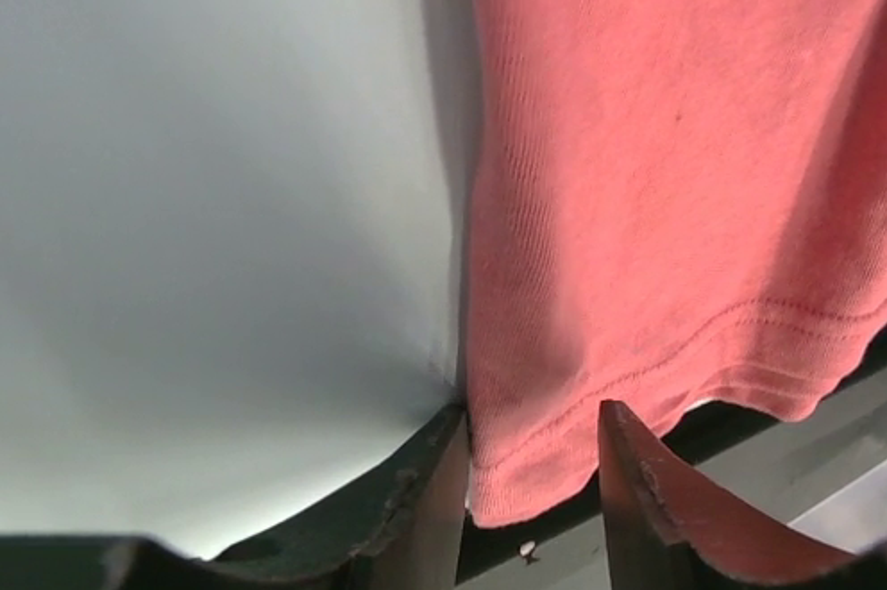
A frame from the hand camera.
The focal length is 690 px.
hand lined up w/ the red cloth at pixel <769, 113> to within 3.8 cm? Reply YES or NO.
NO.
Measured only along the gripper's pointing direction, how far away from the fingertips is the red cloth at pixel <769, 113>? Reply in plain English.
The red cloth at pixel <769, 113> lies ahead of the gripper tips, along the gripper axis, by 3.7 cm.
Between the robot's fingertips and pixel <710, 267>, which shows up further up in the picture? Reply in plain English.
In the picture, pixel <710, 267> appears further up.
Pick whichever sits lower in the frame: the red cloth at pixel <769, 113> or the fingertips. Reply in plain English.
The fingertips are lower in the frame.
